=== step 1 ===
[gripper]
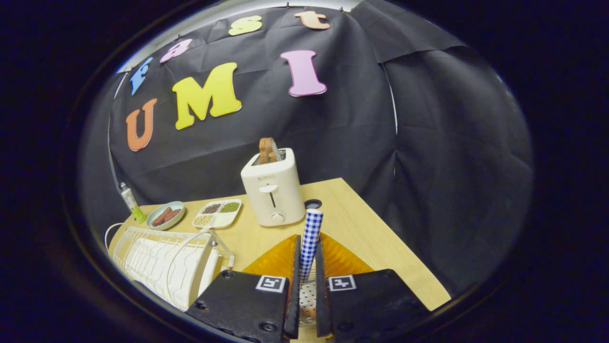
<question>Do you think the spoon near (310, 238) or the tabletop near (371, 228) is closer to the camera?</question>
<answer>The spoon</answer>
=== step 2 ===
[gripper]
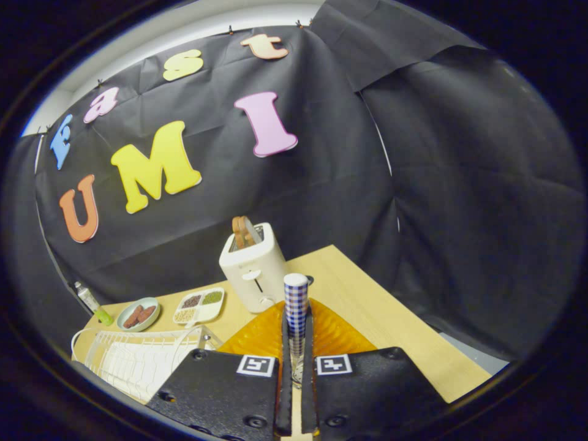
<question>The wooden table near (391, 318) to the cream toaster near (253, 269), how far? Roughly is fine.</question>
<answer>0.28m</answer>
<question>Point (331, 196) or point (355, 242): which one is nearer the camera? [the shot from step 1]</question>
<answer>Point (355, 242)</answer>
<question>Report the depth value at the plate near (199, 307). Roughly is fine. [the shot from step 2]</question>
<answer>0.45m</answer>
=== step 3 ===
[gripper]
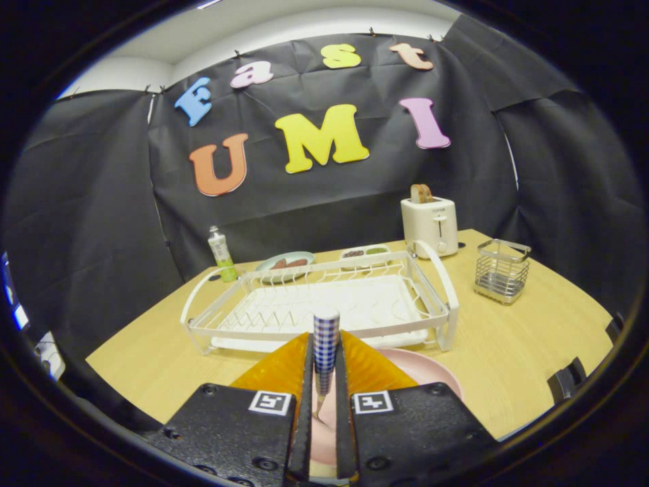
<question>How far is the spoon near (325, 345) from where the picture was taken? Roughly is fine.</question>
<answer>0.10m</answer>
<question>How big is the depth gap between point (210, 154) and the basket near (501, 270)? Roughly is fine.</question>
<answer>0.45m</answer>
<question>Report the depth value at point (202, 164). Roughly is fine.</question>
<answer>0.83m</answer>
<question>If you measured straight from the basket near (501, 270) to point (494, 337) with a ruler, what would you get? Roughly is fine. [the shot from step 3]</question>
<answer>0.24m</answer>
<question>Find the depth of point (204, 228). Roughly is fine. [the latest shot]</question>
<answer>0.90m</answer>
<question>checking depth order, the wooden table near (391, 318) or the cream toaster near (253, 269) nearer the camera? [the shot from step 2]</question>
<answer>The wooden table</answer>
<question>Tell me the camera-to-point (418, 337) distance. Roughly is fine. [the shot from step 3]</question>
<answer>0.26m</answer>
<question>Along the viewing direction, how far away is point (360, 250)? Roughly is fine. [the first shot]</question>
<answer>0.24m</answer>
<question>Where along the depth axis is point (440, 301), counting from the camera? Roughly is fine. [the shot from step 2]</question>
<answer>0.62m</answer>
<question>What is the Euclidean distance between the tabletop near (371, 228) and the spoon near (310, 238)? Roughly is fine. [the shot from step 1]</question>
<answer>0.24m</answer>
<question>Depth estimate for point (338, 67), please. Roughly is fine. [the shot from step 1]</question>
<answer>0.55m</answer>
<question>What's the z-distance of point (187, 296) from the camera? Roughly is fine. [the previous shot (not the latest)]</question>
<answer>0.53m</answer>
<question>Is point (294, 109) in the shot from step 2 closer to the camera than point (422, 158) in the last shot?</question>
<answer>Yes</answer>
